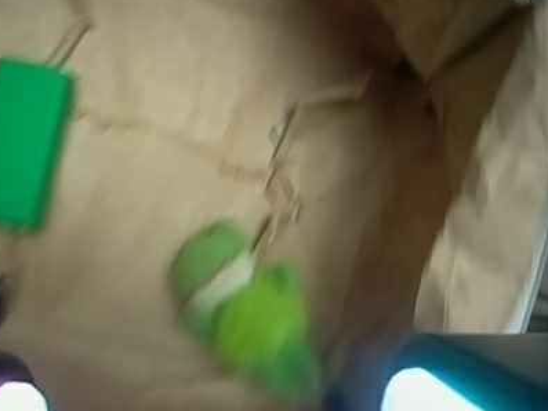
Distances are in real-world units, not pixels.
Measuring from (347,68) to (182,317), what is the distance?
0.451ft

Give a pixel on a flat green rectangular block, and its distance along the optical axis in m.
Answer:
(18,142), 0.164 m

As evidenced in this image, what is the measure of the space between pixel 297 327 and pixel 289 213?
0.179ft

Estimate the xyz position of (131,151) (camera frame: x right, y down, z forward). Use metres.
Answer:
(-0.062, -0.024, 0.196)

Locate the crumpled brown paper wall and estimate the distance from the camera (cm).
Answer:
(485, 157), 13.4 cm

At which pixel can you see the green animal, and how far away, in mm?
(243, 311), 180 mm

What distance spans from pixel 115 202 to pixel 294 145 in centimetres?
8.7

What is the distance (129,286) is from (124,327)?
0.061 ft

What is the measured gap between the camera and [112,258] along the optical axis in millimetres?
192

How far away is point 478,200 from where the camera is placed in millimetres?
135

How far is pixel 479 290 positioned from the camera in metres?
0.14

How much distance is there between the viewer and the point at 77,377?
182mm

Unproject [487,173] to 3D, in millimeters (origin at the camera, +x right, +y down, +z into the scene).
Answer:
(59, -9, 134)

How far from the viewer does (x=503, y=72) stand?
0.441ft

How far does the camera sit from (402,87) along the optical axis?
22.3 cm

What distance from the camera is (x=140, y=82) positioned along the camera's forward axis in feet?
0.65

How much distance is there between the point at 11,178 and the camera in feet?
0.54
